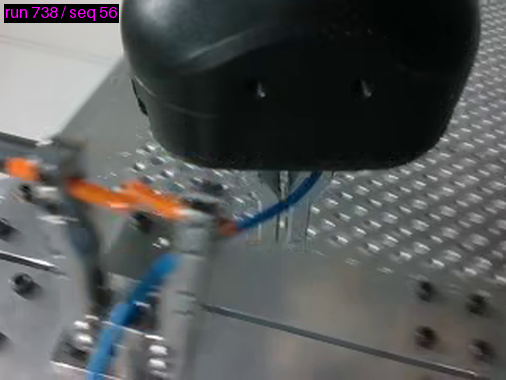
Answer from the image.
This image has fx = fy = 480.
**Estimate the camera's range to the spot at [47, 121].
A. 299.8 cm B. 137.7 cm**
B. 137.7 cm

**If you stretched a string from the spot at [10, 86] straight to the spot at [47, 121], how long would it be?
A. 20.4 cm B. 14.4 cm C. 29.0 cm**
A. 20.4 cm

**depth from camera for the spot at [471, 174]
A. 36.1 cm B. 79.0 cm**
A. 36.1 cm

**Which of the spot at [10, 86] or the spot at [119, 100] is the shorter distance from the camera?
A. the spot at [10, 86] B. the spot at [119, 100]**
B. the spot at [119, 100]

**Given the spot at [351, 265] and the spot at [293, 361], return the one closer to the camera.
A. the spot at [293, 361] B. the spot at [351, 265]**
A. the spot at [293, 361]

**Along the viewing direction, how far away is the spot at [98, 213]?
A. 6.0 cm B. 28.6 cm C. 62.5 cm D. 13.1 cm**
B. 28.6 cm

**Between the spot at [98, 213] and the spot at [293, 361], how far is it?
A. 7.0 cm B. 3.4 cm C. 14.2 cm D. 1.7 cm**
C. 14.2 cm

